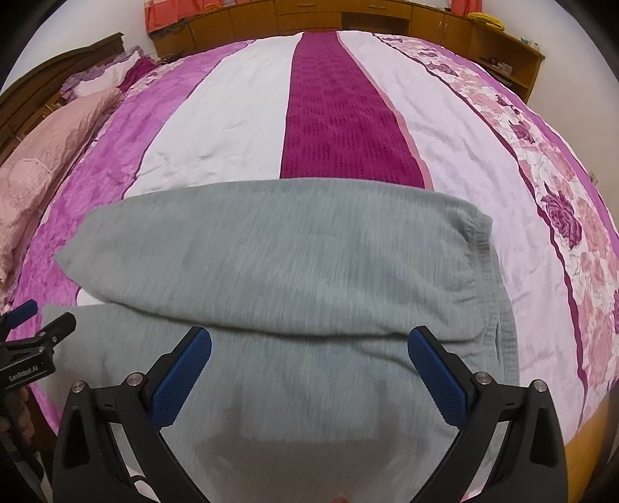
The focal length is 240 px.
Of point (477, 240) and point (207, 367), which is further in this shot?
point (477, 240)

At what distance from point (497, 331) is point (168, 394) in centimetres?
24.4

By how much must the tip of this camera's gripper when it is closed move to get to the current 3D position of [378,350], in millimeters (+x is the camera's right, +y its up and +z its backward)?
(51, -32, -38)

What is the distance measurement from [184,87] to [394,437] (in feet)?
2.947

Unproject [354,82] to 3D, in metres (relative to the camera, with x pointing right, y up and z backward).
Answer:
(0.093, 0.376, -0.396)

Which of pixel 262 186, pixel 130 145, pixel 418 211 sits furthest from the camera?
pixel 130 145

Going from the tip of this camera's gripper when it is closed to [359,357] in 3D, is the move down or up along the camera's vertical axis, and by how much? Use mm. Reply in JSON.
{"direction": "down", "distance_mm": 38}

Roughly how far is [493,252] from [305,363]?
0.211 meters

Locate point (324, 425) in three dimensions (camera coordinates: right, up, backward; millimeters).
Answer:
(11, -124, -147)

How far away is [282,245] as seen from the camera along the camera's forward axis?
222 mm

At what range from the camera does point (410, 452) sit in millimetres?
129

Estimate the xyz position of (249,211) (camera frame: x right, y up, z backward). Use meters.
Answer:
(-0.066, 0.053, -0.251)

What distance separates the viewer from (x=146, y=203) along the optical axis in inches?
11.31

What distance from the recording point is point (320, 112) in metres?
0.341

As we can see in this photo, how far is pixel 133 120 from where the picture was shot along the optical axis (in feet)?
1.515

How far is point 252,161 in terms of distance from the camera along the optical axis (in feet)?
0.967

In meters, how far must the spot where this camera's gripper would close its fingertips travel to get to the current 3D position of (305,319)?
0.039

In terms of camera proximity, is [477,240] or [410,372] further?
[477,240]

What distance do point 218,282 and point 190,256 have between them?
0.061 meters

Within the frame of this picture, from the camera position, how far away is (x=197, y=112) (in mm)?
397

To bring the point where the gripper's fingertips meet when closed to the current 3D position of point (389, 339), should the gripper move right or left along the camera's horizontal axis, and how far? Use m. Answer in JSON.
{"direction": "right", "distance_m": 0.059}

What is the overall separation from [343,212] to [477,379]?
0.194 metres

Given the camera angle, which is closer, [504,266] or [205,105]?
[504,266]

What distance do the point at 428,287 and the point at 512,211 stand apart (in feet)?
0.618

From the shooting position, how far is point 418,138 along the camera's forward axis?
0.289 metres

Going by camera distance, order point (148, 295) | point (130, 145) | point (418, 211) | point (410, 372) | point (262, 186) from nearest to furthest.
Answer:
point (410, 372) → point (148, 295) → point (418, 211) → point (262, 186) → point (130, 145)

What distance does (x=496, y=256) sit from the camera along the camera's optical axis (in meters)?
0.191
